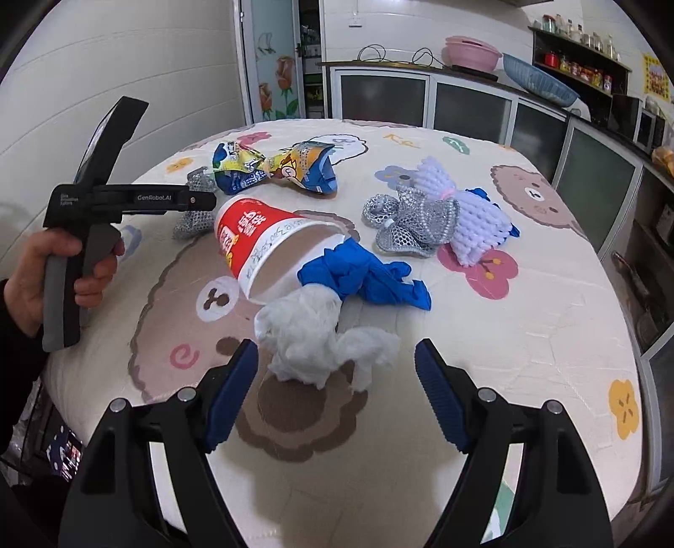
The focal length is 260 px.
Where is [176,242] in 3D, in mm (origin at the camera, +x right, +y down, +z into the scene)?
(-183, -37, 254)

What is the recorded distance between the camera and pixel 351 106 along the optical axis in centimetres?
115.0

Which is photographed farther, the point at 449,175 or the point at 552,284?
the point at 449,175

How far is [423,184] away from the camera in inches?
10.45

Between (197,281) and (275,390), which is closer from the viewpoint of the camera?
(275,390)

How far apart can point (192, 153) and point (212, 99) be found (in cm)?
133.2

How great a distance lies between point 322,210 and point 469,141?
472 mm

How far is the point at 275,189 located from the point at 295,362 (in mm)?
258

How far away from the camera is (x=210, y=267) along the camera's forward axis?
0.730 feet

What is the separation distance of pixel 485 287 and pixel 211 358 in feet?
0.74

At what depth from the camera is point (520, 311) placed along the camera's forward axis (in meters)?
0.18

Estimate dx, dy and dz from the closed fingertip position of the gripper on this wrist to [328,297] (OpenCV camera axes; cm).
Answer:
(-0.6, -2.4, 1.5)

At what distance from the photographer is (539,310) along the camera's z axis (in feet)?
0.59

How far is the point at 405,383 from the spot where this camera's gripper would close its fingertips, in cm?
5.3

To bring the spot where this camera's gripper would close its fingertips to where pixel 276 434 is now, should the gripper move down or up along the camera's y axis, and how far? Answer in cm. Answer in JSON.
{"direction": "down", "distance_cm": 5.4}

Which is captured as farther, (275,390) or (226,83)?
(226,83)

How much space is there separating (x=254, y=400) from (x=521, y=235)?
32.4cm

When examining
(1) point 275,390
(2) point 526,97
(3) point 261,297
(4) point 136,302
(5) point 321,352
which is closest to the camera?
(5) point 321,352

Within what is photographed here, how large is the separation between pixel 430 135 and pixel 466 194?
39.9 cm

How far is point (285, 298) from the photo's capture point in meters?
0.14

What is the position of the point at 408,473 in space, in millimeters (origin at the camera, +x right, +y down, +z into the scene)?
(38, 106, 105)

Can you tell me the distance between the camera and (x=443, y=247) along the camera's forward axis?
0.24 m

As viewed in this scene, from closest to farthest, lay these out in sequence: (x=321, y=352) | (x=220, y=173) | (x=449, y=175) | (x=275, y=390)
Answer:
1. (x=321, y=352)
2. (x=275, y=390)
3. (x=220, y=173)
4. (x=449, y=175)

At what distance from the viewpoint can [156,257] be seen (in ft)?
0.79

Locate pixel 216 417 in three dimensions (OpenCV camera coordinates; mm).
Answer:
(-38, 45, 66)

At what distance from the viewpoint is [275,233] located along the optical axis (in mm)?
161

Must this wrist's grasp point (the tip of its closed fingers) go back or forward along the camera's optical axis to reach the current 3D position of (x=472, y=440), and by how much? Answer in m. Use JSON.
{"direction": "back", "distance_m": 0.074}
